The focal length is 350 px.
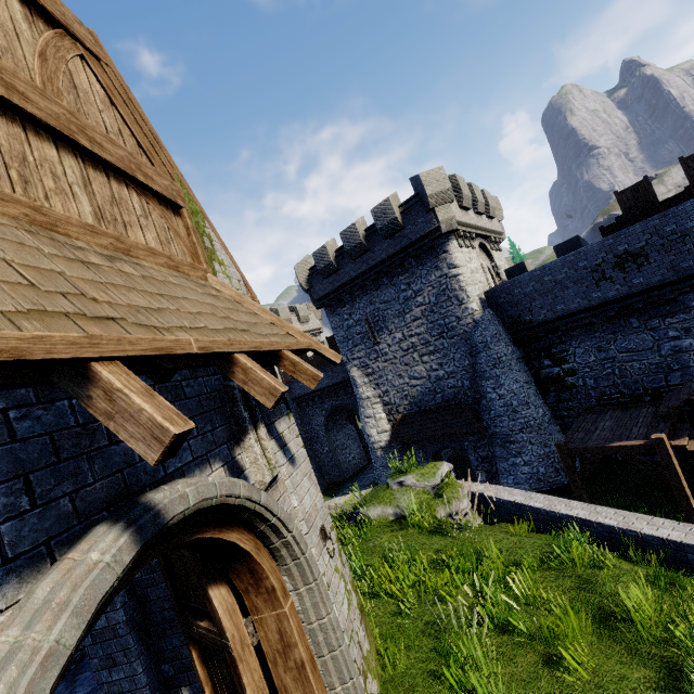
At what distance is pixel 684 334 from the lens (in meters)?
14.0

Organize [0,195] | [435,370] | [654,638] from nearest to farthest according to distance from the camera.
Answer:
[0,195] < [654,638] < [435,370]

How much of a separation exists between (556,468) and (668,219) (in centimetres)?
1134

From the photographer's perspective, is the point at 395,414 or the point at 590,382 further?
the point at 395,414

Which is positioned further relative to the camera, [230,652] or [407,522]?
[407,522]

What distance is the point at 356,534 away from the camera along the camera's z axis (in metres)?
9.47

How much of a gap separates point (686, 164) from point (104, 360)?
1942cm

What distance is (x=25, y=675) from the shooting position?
1.37 metres

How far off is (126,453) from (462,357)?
18093 mm

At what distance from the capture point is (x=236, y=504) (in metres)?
3.12

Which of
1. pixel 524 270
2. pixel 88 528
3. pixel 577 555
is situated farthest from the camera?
pixel 524 270

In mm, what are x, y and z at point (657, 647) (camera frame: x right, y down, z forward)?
(3627, 3513, 4051)

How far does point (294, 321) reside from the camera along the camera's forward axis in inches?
1385

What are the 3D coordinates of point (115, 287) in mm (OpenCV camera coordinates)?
(-1599, -408, 2396)

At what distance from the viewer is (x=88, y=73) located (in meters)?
3.88

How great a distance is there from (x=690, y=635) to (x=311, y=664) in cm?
417

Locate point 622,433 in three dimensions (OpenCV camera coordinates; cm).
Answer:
(1002, 313, 1259)

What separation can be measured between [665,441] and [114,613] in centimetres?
1453

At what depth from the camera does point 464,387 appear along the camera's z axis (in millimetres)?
19031

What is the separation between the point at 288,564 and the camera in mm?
3764

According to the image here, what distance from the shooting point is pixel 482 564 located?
6.62 metres

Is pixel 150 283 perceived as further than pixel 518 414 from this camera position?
No

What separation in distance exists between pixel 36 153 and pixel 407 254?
1781 cm
